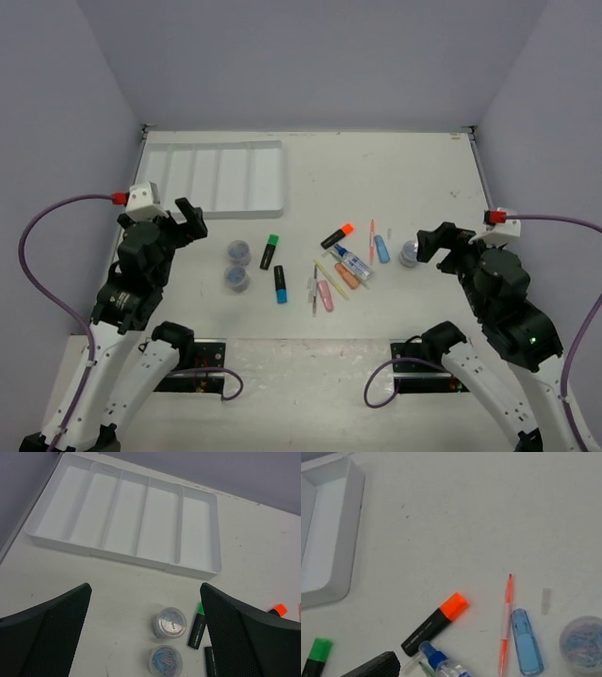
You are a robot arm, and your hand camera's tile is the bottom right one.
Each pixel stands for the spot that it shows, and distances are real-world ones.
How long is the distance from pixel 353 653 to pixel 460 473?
0.329 m

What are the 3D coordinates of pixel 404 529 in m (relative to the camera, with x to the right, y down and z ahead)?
(-0.074, -0.055, 0.614)

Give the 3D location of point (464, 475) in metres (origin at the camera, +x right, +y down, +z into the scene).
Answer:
(0.023, -0.144, 0.619)

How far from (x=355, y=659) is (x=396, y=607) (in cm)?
9.3

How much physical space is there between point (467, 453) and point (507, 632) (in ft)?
1.106

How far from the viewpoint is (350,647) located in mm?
542

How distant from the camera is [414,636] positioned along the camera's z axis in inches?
19.19

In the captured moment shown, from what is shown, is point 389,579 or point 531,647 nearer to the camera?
point 531,647

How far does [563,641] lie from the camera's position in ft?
1.199

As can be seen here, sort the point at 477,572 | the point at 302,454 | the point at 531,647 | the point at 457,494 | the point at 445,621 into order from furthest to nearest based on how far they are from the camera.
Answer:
the point at 302,454, the point at 457,494, the point at 477,572, the point at 445,621, the point at 531,647

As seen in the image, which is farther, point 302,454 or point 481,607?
point 302,454

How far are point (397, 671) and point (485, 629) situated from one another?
32.2 cm

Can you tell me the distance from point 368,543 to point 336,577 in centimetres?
8.4

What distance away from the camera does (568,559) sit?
46.3 centimetres

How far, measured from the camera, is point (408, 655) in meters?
0.485

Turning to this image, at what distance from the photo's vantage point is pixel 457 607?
1.579ft

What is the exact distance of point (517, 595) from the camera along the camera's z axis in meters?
0.469

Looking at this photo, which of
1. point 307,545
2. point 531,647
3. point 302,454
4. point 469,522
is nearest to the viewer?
point 531,647

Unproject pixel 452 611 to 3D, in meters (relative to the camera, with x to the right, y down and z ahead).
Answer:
(0.001, 0.062, 0.480)

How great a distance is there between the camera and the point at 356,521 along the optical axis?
2.164 feet

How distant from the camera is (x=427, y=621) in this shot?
0.490m

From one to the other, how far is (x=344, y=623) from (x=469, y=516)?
0.249m

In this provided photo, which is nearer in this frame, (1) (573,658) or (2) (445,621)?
(1) (573,658)
